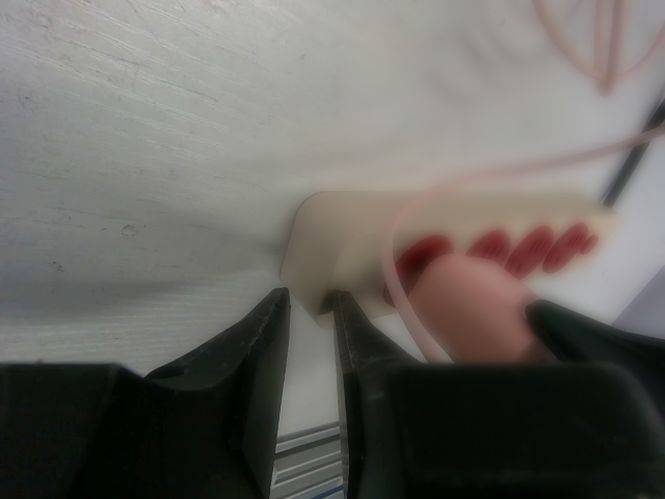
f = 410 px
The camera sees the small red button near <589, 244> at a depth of twenty-seven centimetres.
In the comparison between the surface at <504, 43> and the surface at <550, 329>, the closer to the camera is the surface at <550, 329>.
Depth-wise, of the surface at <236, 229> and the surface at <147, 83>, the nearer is the surface at <147, 83>.
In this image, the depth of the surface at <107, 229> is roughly twelve centimetres.
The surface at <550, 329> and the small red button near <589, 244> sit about twenty centimetres from each other.
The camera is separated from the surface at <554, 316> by eleven centimetres.
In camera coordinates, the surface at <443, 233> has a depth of sixteen centimetres.
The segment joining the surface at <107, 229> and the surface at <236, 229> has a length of four centimetres.
